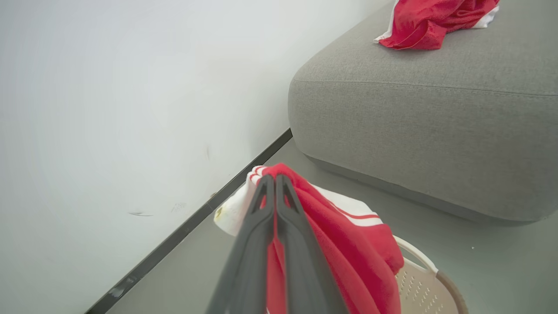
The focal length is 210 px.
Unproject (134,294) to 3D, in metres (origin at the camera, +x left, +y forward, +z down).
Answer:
(0.402, 0.573, 0.395)

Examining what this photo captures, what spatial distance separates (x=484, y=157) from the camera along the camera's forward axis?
11.79 inches

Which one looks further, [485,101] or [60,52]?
[60,52]

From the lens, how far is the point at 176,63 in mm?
540

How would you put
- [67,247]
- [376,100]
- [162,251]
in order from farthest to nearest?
[162,251] > [67,247] > [376,100]

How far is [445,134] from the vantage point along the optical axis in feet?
1.054

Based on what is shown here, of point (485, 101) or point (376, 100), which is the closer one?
point (485, 101)

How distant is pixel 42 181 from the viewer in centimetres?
41.8

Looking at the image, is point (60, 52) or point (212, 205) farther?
point (212, 205)

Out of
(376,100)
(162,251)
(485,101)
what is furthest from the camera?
(162,251)

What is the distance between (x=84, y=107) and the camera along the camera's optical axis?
1.438 feet

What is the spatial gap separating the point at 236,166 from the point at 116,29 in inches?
19.45

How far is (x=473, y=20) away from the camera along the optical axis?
1.079ft

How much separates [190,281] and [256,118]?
532mm

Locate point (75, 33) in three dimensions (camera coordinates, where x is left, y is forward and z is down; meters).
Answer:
(0.402, 0.396, -0.238)

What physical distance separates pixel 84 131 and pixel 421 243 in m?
0.773

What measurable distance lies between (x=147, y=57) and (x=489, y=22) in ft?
2.245

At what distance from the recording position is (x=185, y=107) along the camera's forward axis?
58.6 cm

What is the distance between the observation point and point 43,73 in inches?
14.97

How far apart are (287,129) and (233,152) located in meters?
0.265

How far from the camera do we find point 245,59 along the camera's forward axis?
2.206ft

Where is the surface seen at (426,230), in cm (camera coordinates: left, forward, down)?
(-33.2, 46.5, 17.5)

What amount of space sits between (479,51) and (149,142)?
69.1 cm
